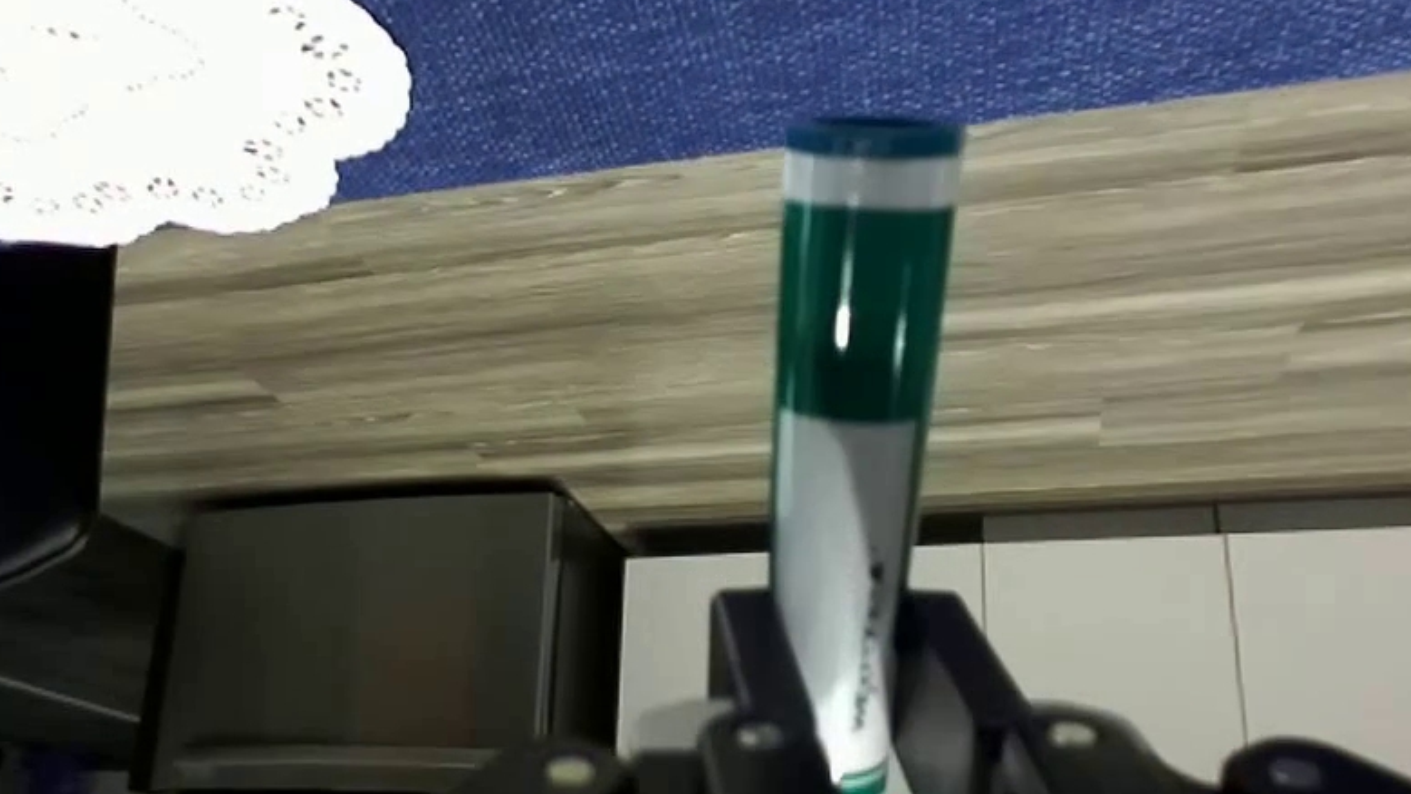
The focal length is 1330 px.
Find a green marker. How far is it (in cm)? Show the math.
Position in the image: (866, 165)
Opposite edges: (774, 464), (918, 476)
Apparent span = sqrt((918 - 774)**2 + (476 - 464)**2) = 144 px
True span ~ 1.6 cm
Distance from the camera = focal length * true span / apparent span = 1330 * 1.6 / 144 = 14.8 cm
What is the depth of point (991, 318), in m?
2.13
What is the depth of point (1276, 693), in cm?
275.2
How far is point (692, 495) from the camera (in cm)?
301.1
